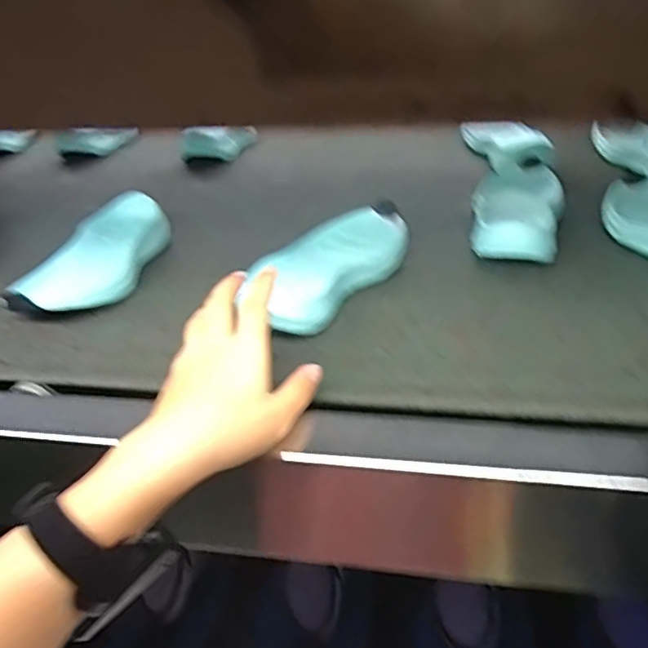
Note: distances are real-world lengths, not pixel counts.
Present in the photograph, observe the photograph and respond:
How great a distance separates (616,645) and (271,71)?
0.783 m

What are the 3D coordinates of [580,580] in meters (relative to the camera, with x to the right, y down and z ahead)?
(0.304, 0.304, 0.708)

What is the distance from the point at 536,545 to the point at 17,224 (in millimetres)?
761

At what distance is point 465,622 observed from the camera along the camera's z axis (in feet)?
2.343

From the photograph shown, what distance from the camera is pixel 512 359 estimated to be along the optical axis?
0.426 m

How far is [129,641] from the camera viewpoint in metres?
0.716

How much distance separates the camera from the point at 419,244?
60.4 centimetres

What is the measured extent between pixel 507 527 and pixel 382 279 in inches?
14.65

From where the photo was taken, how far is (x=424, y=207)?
0.708 metres

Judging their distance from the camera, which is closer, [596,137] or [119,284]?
[119,284]

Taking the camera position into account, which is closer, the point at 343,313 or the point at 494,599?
the point at 343,313

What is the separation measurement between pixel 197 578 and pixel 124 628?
99mm

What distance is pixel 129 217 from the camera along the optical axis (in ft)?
1.989

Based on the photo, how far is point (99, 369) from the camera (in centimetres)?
44.8

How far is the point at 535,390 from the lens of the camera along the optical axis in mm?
395

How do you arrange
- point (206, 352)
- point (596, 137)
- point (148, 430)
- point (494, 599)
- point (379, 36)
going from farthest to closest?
point (596, 137), point (494, 599), point (206, 352), point (148, 430), point (379, 36)

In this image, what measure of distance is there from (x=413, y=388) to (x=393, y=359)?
39 millimetres

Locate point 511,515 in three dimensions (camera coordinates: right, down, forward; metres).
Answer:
(0.224, 0.229, 0.713)

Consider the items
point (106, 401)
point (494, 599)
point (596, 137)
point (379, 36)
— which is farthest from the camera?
point (596, 137)

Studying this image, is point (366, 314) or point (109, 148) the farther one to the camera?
point (109, 148)

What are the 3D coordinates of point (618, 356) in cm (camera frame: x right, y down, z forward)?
(20.6, 2.3, 41.9)

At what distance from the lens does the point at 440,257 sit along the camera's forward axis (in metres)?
0.577

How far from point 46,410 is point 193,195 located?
40.5 cm
